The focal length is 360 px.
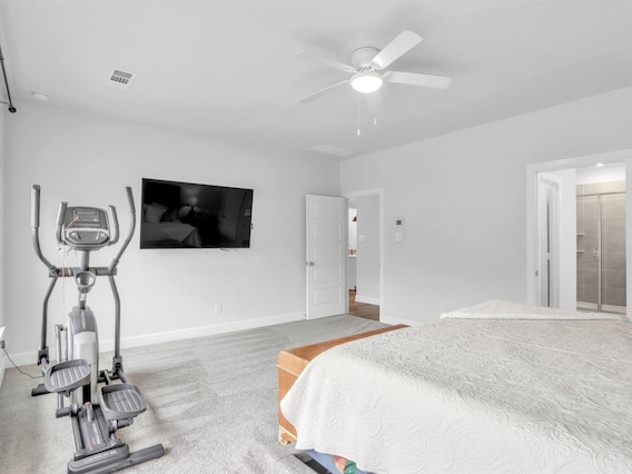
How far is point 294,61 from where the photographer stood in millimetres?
2722

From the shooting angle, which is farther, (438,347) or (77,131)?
(77,131)

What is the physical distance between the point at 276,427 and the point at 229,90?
280cm

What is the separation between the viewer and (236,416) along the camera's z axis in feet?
8.24

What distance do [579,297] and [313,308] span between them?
471 centimetres

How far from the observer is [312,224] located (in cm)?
560

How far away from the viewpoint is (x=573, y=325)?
7.26 feet

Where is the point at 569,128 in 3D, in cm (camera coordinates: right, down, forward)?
(250, -107, 354)

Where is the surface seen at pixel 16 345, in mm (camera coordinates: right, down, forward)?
(-2939, 1064, 3493)

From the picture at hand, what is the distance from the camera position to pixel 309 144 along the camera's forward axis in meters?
5.04

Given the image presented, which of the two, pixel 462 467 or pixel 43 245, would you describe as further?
pixel 43 245

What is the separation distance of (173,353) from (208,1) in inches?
131

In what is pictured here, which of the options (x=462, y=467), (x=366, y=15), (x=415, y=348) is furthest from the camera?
(x=366, y=15)

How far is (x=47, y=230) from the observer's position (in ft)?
11.9

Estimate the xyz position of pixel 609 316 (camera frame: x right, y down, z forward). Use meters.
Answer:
(1.97, 0.54, 2.41)

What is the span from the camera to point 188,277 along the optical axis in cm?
450

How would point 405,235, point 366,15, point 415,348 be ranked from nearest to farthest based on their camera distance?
point 415,348 → point 366,15 → point 405,235

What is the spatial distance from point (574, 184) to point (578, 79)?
2.66 meters

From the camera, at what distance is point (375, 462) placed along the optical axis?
1.36m

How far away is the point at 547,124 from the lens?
3.67 metres

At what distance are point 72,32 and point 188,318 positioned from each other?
3.20m

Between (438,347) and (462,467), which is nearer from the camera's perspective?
(462,467)

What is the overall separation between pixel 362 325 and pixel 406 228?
5.10 feet
